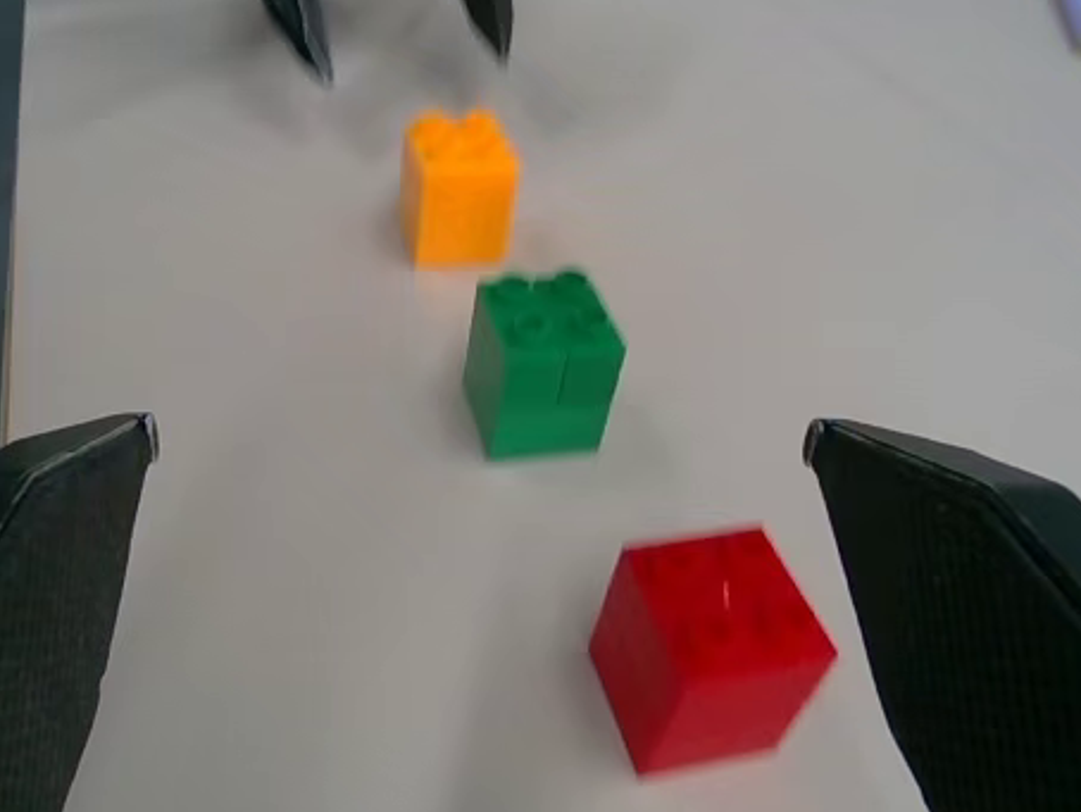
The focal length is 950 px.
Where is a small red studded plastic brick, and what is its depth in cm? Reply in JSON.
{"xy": [710, 648], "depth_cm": 16.9}
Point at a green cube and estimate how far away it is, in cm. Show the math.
Location: (546, 344)
Edge pixels: (537, 279), (552, 453)
Size in pixels = sqrt((552 - 537)^2 + (453 - 279)^2) = 175 px
Real size: about 4.5 cm
Distance = focal length * real size / size in pixels = 950 * 4.5 / 175 = 24.4 cm
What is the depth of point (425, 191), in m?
0.29
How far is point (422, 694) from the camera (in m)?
0.20
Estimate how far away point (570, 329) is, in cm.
23.2
